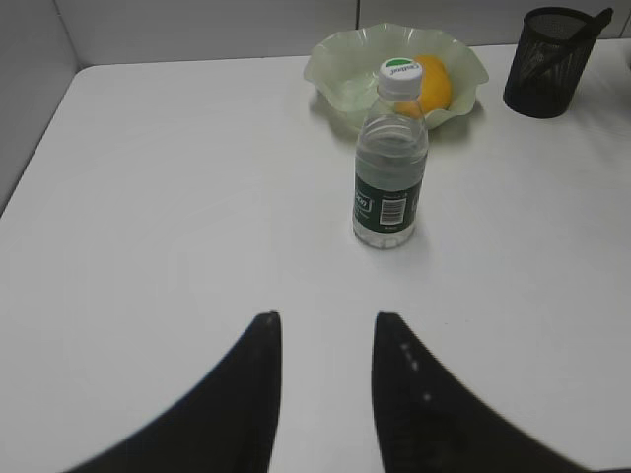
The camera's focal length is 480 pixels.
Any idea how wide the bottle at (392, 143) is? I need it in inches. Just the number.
2
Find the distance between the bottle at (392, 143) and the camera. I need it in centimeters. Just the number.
37
